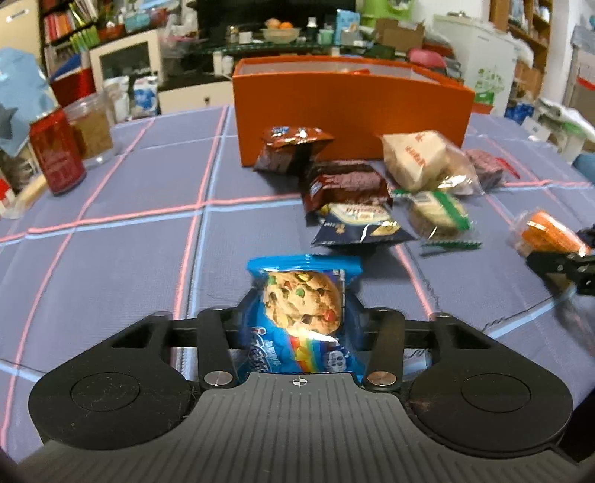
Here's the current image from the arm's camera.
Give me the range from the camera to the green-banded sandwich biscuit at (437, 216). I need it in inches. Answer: 8.1
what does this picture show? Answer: it shows a gripper around a small blue cookie packet on a checked tablecloth, with other wrapped snacks and an orange box behind it.
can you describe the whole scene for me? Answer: a black gripper is reaching over a table covered with a bluish-grey checked cloth, with a blue cookie packet between its fingers. more wrapped snacks are scattered further back near a big orange box, and there's a red can off to the left. behind the table is a cluttered room with shelves, fruit and various household things.
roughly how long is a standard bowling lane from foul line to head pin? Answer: about 18 metres (60 feet)
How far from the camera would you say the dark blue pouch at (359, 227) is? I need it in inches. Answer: 7.0
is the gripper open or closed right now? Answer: it's partly open, with its fingers on either side of a small blue packet.
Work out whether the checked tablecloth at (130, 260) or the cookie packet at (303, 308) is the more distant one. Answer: checked tablecloth
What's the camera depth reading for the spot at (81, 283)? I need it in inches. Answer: 6.7
